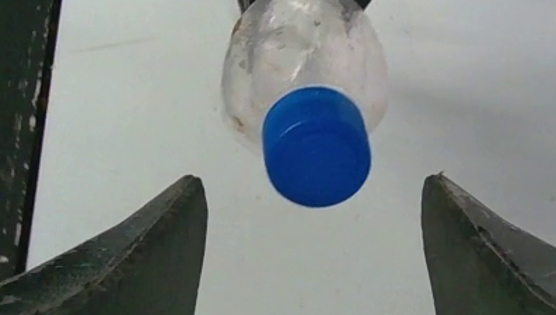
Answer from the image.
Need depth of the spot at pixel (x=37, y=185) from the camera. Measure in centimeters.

I'd estimate 42.8 centimeters.

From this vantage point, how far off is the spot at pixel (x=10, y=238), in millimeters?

Around 410 millimeters.

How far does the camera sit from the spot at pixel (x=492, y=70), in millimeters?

That's 587 millimeters.

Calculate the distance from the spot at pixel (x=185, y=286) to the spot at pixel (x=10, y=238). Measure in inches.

It's about 12.6 inches.

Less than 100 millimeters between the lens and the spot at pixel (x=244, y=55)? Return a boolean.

false

